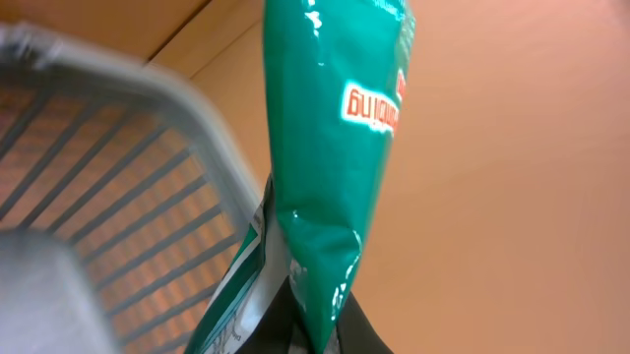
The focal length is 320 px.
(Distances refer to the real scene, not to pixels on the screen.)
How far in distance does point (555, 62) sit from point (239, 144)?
53.9 centimetres

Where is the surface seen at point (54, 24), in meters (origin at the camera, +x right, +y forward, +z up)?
(-0.324, 0.391, 0.190)

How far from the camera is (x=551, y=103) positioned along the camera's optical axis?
464mm

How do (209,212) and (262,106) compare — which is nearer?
(209,212)

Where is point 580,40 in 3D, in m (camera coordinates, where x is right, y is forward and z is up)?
(0.370, 0.442, 0.192)

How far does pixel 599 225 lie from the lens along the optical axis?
0.460 metres

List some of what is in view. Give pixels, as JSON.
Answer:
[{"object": "glossy green packet", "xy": [330, 147]}]

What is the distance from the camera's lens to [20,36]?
0.184 metres

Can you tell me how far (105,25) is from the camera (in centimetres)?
43.5

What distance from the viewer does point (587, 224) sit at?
466mm

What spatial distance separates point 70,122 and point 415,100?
18.02 inches

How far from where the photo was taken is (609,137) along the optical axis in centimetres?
44.5

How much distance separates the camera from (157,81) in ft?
0.915

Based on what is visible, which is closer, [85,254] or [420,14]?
[85,254]

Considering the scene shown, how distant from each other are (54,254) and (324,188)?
1.383ft

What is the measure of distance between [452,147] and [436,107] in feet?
0.229

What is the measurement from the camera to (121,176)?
0.348 meters

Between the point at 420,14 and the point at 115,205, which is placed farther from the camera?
the point at 420,14
